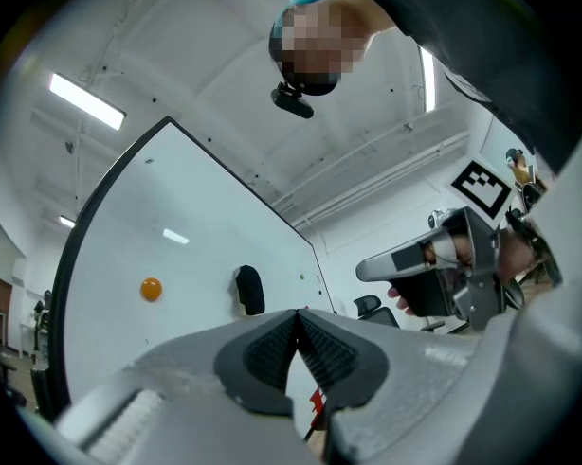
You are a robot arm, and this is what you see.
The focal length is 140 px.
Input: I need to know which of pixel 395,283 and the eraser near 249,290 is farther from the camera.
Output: the eraser near 249,290
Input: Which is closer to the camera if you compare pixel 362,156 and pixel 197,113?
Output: pixel 197,113
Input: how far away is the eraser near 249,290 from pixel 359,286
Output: 244 cm
